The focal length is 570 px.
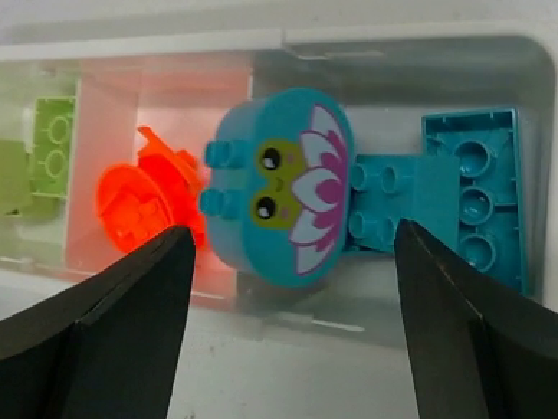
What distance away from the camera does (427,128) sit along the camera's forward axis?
0.640 ft

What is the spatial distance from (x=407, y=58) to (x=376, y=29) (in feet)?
0.053

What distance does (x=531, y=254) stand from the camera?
7.02 inches

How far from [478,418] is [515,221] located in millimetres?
119

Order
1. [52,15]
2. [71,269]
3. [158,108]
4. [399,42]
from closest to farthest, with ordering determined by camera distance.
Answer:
1. [399,42]
2. [71,269]
3. [158,108]
4. [52,15]

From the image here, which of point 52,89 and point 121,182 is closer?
point 121,182

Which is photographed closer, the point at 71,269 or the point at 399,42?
the point at 399,42

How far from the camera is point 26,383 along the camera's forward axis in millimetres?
68

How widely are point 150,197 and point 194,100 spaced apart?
0.049m

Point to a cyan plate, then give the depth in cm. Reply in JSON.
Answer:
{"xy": [476, 187], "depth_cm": 18.5}

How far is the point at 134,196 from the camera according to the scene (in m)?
0.250

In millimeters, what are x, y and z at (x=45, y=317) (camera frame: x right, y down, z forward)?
(-36, 16, 90)

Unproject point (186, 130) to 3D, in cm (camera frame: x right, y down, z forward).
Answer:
(-4.3, -3.7, 26.4)

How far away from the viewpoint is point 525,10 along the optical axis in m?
0.200

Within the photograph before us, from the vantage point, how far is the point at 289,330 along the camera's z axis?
0.179m

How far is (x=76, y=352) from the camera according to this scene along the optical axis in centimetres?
8.1

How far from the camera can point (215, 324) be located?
0.188 m

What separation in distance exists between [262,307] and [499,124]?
10.1 centimetres
